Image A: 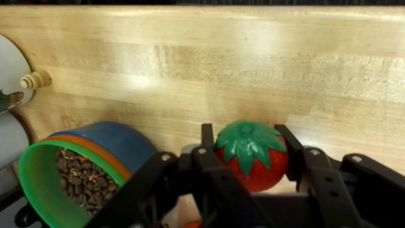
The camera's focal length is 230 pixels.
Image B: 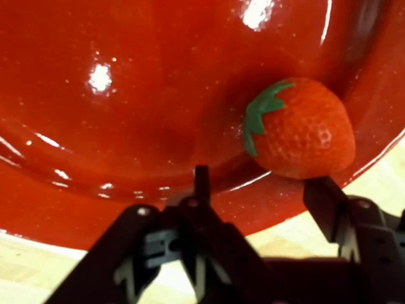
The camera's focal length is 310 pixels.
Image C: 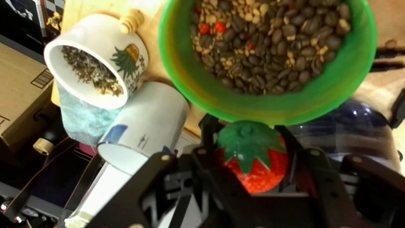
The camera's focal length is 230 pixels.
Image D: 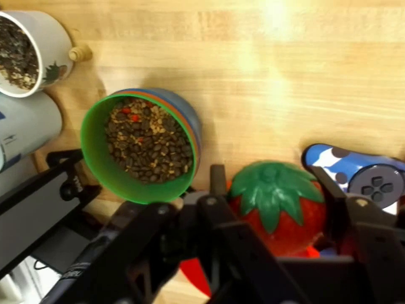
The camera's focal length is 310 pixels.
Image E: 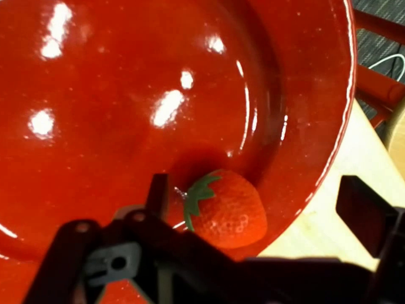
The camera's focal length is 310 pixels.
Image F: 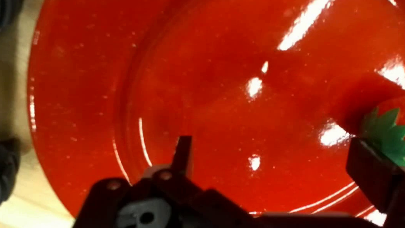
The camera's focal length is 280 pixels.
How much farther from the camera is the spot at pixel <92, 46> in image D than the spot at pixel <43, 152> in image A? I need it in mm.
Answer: 133 mm
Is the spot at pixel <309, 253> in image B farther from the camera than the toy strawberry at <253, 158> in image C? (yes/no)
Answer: yes
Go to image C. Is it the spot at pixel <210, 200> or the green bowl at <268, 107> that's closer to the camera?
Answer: the spot at pixel <210, 200>
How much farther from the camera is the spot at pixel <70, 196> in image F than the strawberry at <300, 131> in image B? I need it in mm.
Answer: 36 mm
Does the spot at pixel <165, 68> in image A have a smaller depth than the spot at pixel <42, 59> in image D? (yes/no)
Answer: yes
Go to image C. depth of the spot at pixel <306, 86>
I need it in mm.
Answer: 170 mm
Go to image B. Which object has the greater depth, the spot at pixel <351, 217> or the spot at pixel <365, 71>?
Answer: the spot at pixel <365, 71>
